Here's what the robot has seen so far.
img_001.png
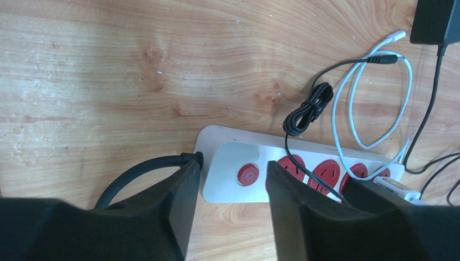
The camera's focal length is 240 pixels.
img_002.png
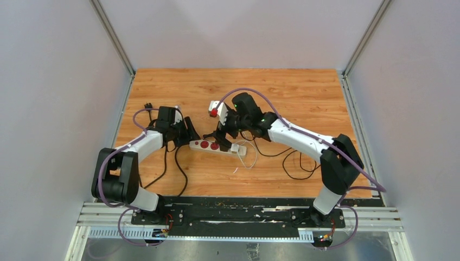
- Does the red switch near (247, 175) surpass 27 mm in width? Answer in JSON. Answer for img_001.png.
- {"answer": false}
